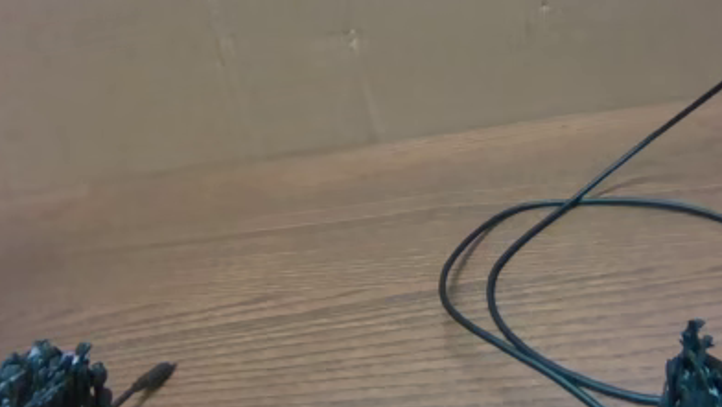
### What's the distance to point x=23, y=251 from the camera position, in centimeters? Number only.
64.0

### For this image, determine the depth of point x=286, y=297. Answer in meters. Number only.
0.449

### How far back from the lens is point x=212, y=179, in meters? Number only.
0.683

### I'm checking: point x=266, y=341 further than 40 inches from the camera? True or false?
false

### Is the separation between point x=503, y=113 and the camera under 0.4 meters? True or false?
false

